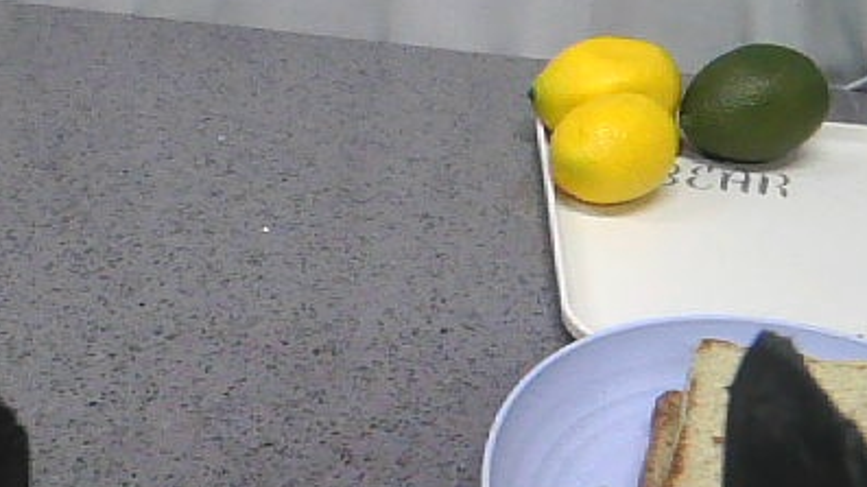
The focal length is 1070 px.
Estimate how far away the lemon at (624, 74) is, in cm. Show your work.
Physical size ≈ 8.2 cm
Opposite edges: (530, 87), (678, 68)
Apparent size = √((678 - 530)² + (87 - 68)²) = 149 px
Depth = focal length · physical size / apparent size = 1070 · 8.2 / 149 = 58.9 cm
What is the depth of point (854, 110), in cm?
73.0
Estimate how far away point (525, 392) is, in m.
0.377
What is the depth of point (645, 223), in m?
0.552
